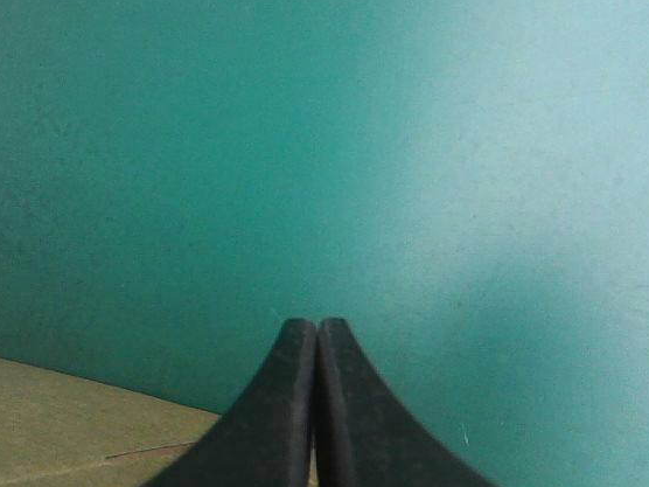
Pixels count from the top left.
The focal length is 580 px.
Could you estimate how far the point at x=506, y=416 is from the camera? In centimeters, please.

25.4

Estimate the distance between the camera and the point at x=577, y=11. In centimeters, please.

25.1

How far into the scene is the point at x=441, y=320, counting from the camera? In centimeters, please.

26.4

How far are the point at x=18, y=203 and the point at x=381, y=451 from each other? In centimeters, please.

33.2

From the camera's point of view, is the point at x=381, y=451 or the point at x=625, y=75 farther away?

point at x=625, y=75

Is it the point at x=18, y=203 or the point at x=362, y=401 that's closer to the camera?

point at x=362, y=401

